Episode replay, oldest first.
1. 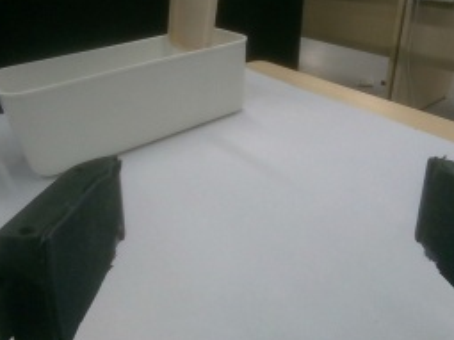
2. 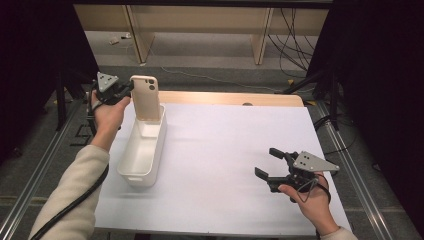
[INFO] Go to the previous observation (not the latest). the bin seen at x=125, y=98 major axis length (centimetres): 25.9
